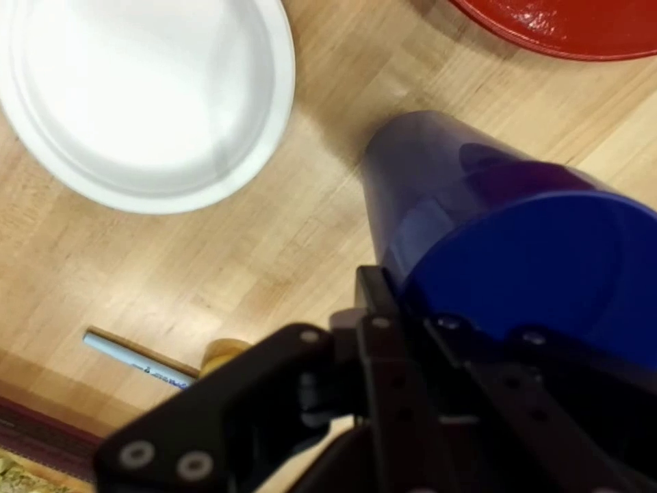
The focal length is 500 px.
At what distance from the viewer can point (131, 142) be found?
27.4 centimetres

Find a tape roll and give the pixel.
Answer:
[222,355]

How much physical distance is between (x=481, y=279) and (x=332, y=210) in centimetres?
12.9

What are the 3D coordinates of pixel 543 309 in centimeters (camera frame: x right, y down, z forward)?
(8.2, 2.4, 19.7)

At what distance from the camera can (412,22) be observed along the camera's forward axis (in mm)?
269

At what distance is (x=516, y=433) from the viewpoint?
0.279ft

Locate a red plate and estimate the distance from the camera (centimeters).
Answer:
(603,31), 26.0 centimeters

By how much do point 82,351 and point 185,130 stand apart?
18.4 cm

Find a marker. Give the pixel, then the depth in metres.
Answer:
(135,356), 0.346 metres

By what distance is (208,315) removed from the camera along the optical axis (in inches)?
13.45

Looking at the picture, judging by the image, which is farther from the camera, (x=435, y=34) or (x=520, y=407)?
(x=435, y=34)

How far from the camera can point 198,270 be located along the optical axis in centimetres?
32.5

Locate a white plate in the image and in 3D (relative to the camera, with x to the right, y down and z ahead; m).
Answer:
(142, 96), at (-0.100, -0.081, 0.265)

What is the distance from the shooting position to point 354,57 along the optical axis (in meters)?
0.274

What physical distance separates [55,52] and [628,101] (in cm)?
31.5

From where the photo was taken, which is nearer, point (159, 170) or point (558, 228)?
point (558, 228)

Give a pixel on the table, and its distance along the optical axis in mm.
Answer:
[63,260], 314 mm

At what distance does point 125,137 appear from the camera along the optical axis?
272 mm

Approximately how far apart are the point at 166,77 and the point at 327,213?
122mm

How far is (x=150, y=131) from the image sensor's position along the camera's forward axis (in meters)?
0.273

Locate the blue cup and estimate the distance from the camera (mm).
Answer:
(532, 246), 197 mm

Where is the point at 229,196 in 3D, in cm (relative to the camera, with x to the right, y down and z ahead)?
(-6.1, -3.0, 30.4)

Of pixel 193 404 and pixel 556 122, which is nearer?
pixel 193 404
